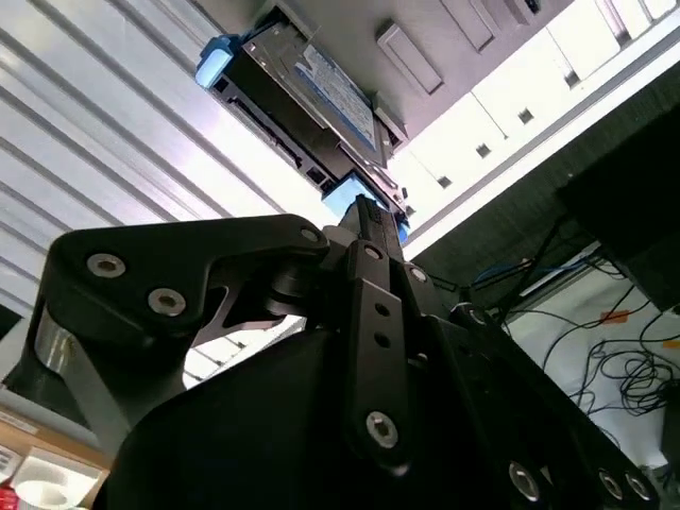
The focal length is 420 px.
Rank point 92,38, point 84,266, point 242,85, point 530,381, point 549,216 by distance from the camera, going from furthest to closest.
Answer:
point 549,216 > point 92,38 > point 242,85 > point 530,381 > point 84,266

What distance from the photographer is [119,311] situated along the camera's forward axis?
0.068m

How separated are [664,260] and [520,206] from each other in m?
0.396

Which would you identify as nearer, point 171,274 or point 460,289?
point 171,274

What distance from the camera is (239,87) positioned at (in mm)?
171

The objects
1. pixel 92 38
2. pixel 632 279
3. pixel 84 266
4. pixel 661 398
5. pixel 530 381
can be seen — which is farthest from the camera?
pixel 661 398

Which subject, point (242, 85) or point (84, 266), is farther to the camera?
point (242, 85)

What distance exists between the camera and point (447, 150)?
1.118 feet

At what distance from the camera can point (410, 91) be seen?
307mm

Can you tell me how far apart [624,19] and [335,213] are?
0.260 metres

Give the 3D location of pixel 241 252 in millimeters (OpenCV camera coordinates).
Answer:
(-22, 0, 95)

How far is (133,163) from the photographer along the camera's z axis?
351 mm

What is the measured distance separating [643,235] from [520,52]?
33.29 inches

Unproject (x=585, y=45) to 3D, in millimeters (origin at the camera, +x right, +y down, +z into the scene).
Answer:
(176, -148, 296)

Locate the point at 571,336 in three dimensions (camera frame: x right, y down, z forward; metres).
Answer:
(0.755, 0.272, 1.355)

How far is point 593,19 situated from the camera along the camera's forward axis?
11.31 inches

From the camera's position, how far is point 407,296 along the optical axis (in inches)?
4.50

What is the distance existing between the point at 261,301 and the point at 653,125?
4.357 feet

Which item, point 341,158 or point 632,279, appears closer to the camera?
point 341,158

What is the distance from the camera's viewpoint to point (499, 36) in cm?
28.1

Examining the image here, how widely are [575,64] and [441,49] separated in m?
0.102

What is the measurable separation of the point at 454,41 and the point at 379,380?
282 millimetres

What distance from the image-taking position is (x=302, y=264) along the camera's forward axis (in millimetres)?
109
